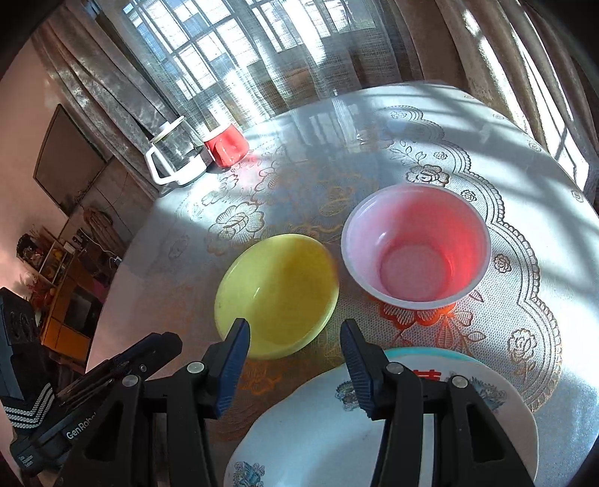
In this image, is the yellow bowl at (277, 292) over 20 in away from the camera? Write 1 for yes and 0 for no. 0
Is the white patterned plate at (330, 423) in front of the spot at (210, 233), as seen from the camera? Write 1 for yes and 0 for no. 1
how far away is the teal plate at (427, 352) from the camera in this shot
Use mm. around 108 mm
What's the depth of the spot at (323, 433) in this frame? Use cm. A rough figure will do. around 11 cm
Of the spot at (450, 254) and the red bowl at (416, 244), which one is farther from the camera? the red bowl at (416, 244)
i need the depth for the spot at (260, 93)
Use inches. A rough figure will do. around 31 in
